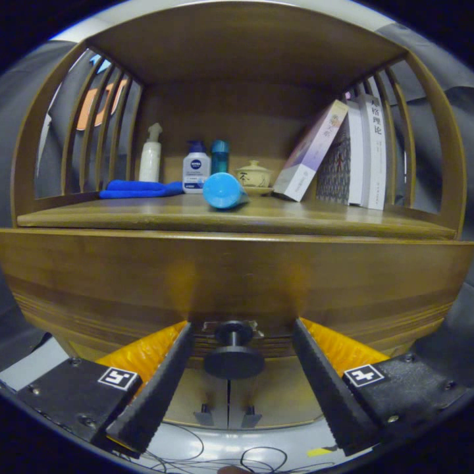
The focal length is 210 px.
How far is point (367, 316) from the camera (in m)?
0.149
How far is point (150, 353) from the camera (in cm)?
9.2
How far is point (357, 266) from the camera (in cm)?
13.2
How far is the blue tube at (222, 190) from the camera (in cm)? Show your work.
Actual size ~ 3.2 cm
Edges: (204, 198), (240, 184)
Apparent size = sqrt((240 - 204)**2 + (198 - 184)**2) = 39 px
Distance = focal length * actual size / apparent size = 210 * 3.2 / 39 = 17.2 cm
